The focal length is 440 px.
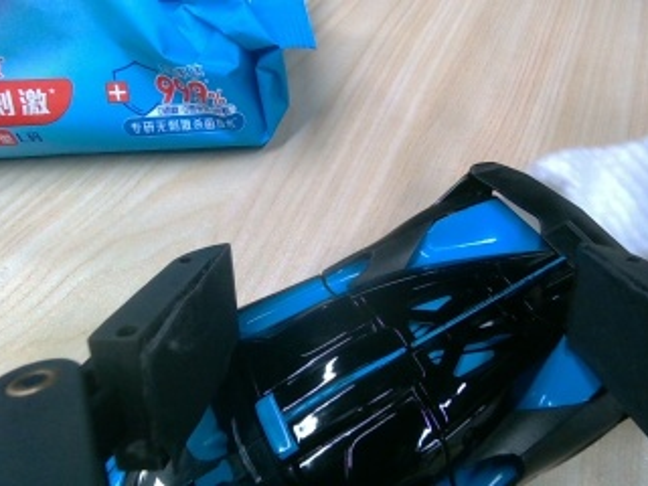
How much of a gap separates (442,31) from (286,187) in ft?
0.413

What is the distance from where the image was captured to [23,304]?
135 millimetres

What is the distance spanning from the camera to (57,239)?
0.148 metres

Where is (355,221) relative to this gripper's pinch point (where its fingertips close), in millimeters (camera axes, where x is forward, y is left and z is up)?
(37, 8, 15)

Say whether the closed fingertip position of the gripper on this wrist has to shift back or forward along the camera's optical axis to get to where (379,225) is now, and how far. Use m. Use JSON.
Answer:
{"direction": "forward", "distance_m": 0.035}

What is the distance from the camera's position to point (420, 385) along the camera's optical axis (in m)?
0.082

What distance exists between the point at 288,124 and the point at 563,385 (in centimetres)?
13.6

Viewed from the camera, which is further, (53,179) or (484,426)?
(53,179)

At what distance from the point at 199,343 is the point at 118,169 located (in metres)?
0.113

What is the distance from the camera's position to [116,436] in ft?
0.211

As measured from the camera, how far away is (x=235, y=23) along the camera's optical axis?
0.464 feet

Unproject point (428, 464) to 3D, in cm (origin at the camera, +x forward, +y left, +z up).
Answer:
(7.8, -1.9, -4.0)

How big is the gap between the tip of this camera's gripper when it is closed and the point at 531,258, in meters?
0.034

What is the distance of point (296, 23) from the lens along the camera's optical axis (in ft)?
0.480

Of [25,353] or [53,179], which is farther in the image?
[53,179]

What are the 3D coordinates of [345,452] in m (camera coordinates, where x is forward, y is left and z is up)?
(0.077, -0.004, -0.037)

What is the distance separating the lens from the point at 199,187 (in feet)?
0.523

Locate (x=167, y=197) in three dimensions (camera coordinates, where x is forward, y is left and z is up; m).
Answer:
(0.157, 0.054, 0.016)

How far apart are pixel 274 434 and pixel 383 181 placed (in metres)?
0.103

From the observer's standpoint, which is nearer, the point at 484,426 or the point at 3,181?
the point at 484,426

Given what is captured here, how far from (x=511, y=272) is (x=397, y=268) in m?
0.024

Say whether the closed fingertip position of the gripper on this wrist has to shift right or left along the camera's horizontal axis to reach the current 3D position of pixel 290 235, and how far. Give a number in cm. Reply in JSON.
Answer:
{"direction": "left", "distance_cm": 3.0}

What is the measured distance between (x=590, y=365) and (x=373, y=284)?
0.147 feet

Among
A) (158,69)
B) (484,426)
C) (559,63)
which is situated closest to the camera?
(484,426)

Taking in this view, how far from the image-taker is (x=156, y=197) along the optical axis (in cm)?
15.7

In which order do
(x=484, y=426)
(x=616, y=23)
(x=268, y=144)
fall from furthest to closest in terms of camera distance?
1. (x=616, y=23)
2. (x=268, y=144)
3. (x=484, y=426)

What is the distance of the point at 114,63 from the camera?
14.8 centimetres
